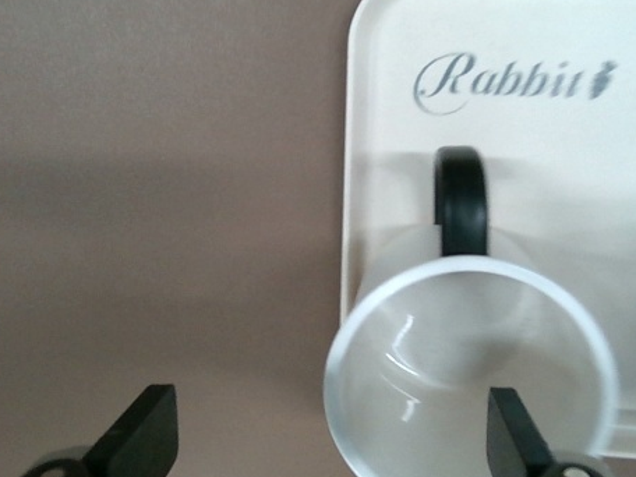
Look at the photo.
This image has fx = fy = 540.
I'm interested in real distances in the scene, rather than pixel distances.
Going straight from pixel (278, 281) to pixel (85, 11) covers 15.6 centimetres.
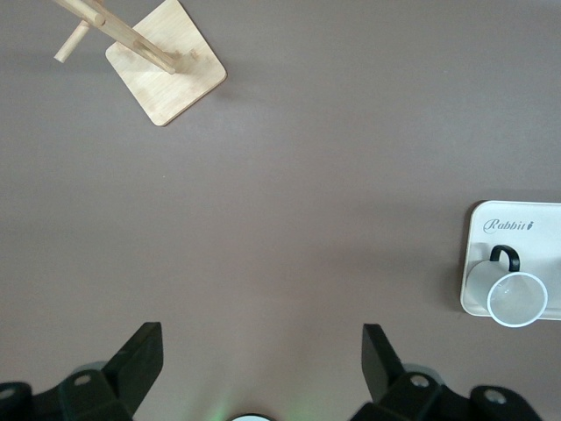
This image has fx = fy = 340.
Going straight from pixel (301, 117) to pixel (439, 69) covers 25.1 centimetres.
